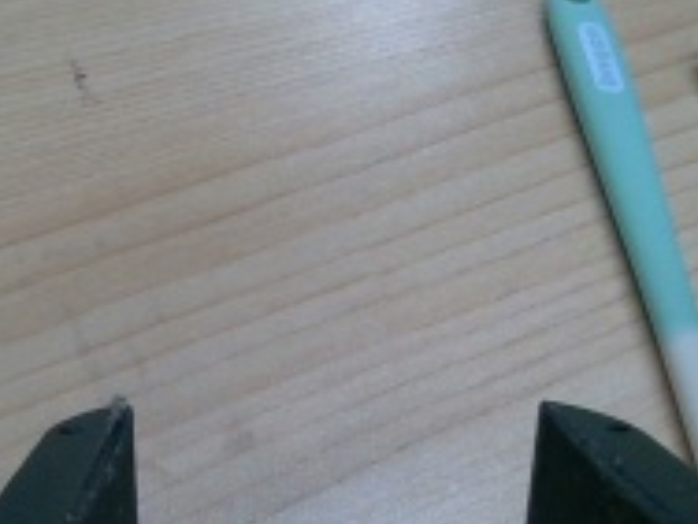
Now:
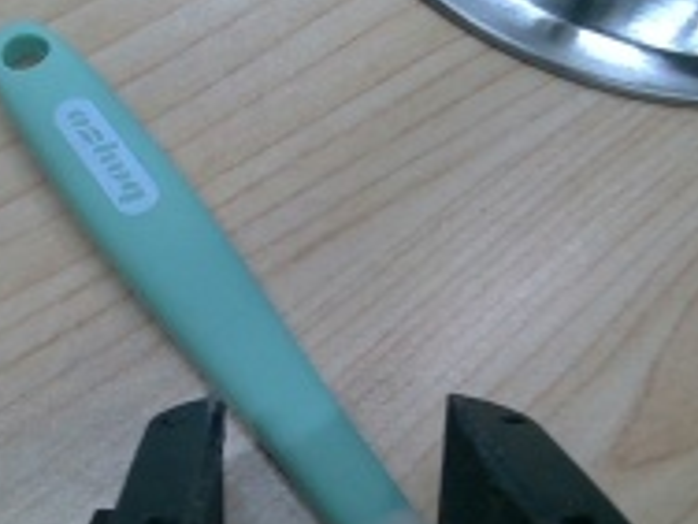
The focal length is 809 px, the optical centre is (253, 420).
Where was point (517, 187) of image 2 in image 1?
out of view
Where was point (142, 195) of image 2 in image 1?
out of view
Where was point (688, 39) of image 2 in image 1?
out of view
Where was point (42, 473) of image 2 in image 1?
out of view
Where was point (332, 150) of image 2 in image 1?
out of view
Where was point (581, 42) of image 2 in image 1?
out of view
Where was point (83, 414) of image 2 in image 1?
out of view
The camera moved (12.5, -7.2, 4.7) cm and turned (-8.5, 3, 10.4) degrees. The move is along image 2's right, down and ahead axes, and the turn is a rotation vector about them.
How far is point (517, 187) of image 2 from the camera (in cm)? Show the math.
Same point in image 1: out of view, so can't triangulate
Depth ≈ 13.6 cm
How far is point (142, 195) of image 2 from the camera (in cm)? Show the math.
Same point in image 1: out of view, so can't triangulate
Depth ≈ 12.4 cm
